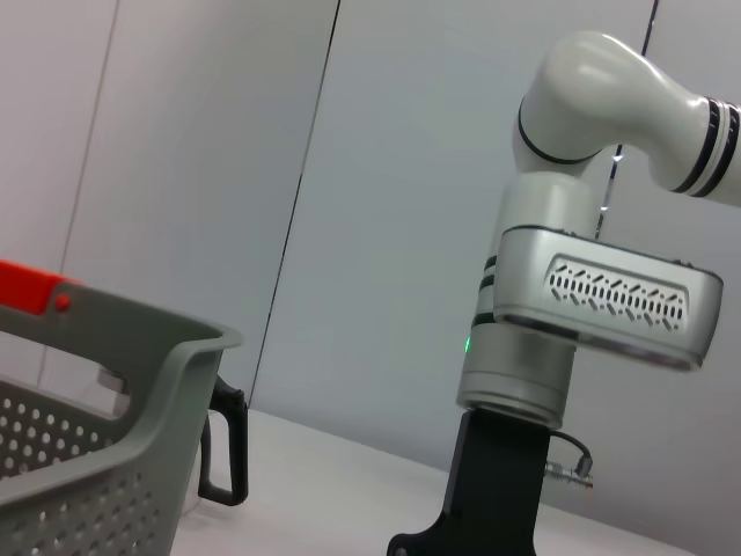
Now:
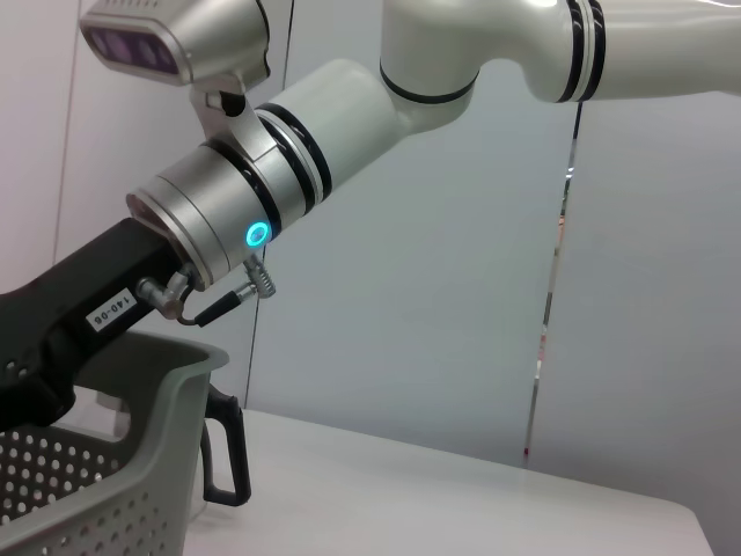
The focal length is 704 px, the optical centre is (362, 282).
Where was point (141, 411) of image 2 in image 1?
[143, 389]
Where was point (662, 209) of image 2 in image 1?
[703, 243]
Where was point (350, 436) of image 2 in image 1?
[355, 446]
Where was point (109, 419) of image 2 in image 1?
[109, 400]
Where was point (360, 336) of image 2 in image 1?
[375, 345]
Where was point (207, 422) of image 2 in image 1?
[210, 414]
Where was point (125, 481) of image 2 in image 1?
[116, 456]
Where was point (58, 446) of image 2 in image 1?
[50, 418]
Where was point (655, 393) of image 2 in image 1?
[678, 434]
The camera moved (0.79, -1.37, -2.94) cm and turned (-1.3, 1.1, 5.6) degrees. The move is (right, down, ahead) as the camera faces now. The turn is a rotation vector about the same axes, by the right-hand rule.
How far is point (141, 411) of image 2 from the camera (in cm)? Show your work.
Same point in image 1: (143, 389)
Lens distortion: small
With the camera's turn undone = (143, 389) rotated by (1.3, -1.1, -5.6) degrees = (140, 395)
Parallax in y = 395 - 411 = -16 px
Pixels from centre = 395 - 282 = 113 px
Depth = (focal length × move down - pixels from centre × move ahead) / parallax = (704 × (-1.37) - 113 × (-2.94)) / (-16) = (-964.48 - (-332.22)) / (-16) = -632.26 / (-16) = 39.5 cm
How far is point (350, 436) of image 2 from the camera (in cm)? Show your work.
Same point in image 1: (355, 446)
Lens distortion: small
With the camera's turn undone = (355, 446) rotated by (1.3, -1.1, -5.6) degrees = (357, 430)
Parallax in x = 357 - 350 = 7 px, too small to triangulate
Estimated depth ≈ 89.9 cm
